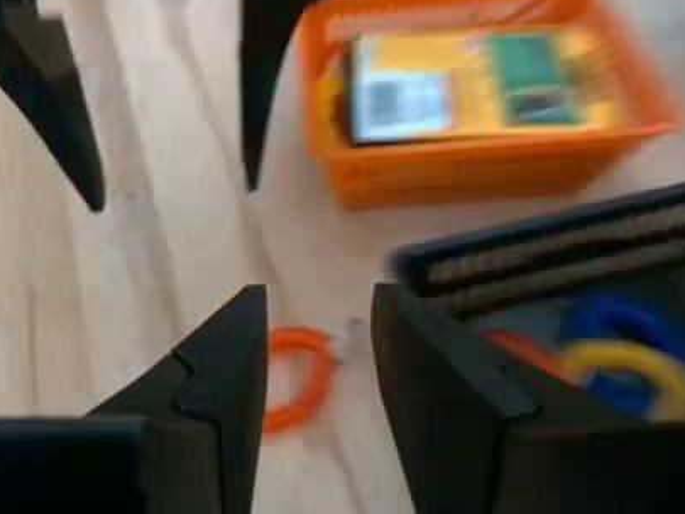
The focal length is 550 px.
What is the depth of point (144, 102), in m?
0.317
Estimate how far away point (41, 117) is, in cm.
17.4
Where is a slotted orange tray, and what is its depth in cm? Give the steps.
Position in the image: (486, 159)
Opposite edges: (303, 108), (651, 69)
Apparent size = √((651 - 303)² + (108 - 69)²) = 350 px
Real size ≈ 14.5 cm
Distance from the camera = focal length × real size / apparent size = 550 × 14.5 / 350 = 22.8 cm
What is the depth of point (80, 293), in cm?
25.3
